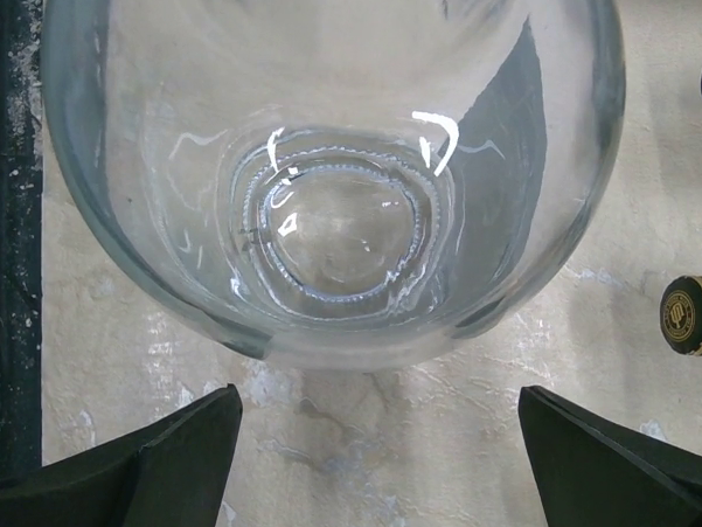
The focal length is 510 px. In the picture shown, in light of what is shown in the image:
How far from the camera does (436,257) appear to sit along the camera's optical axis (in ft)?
0.67

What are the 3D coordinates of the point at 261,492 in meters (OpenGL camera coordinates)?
(-0.035, -0.091, -0.202)

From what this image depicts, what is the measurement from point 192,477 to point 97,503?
36 mm

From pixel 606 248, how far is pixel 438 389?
98mm

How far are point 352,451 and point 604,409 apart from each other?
10.9 cm

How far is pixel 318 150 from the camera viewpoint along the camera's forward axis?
20.9cm

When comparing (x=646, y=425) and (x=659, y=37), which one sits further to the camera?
(x=659, y=37)

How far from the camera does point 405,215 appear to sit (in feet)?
0.68

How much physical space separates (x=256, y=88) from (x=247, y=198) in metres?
0.04

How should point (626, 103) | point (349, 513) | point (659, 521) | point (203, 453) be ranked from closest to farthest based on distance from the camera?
1. point (659, 521)
2. point (203, 453)
3. point (349, 513)
4. point (626, 103)

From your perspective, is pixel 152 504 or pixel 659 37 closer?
pixel 152 504

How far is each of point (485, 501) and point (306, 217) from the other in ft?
0.45

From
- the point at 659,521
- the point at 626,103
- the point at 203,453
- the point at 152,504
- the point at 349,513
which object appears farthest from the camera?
the point at 626,103

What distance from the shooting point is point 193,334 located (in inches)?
8.27

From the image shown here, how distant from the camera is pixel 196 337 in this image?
21.0 cm

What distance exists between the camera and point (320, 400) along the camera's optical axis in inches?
8.16

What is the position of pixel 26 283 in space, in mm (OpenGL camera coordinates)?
(-137, -8, -222)

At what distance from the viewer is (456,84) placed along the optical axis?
21.2 centimetres

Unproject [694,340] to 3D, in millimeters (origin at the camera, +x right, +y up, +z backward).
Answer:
(117, -26, -163)

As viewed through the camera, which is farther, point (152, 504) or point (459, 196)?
point (459, 196)

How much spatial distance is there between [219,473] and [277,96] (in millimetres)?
147

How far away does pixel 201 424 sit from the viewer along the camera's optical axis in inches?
4.55

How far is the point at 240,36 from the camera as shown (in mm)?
209
